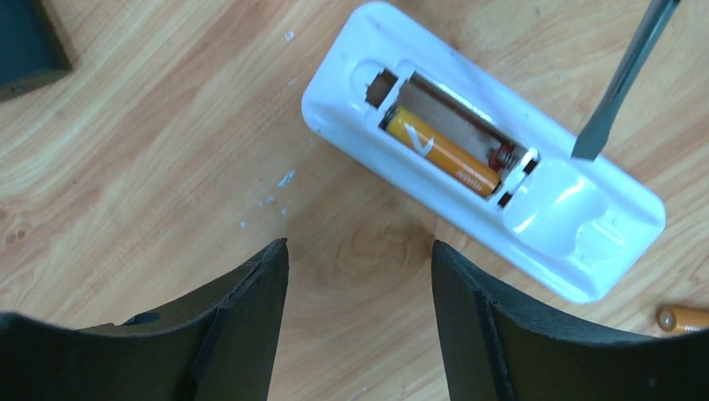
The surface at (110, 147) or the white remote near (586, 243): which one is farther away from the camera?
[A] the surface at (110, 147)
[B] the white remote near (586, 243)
A

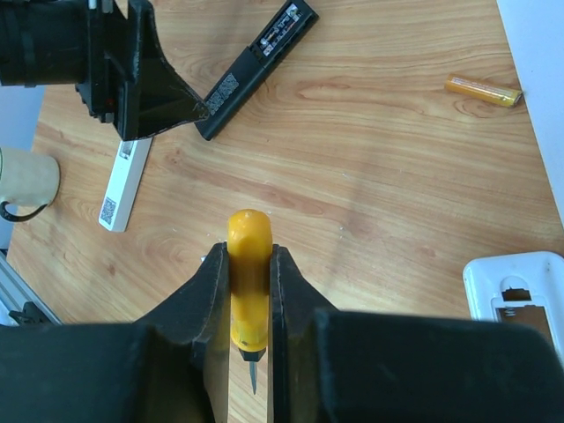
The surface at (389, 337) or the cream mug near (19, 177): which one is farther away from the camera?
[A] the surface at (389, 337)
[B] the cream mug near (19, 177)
B

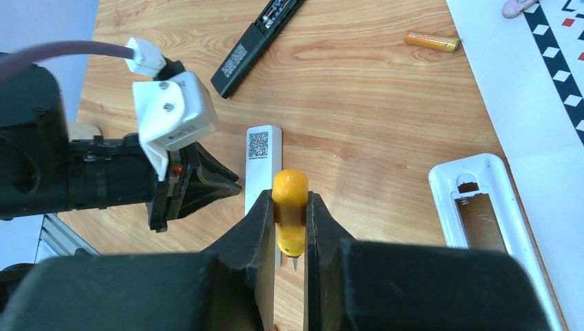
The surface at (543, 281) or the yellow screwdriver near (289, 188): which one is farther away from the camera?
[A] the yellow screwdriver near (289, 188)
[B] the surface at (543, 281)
B

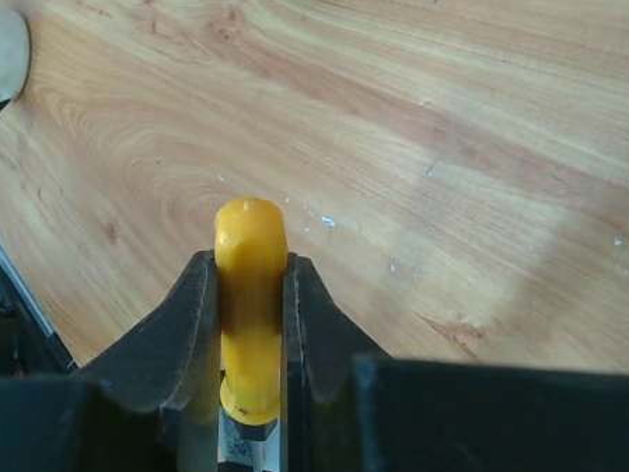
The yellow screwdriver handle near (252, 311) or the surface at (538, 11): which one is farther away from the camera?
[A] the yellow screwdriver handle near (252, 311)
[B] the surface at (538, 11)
B

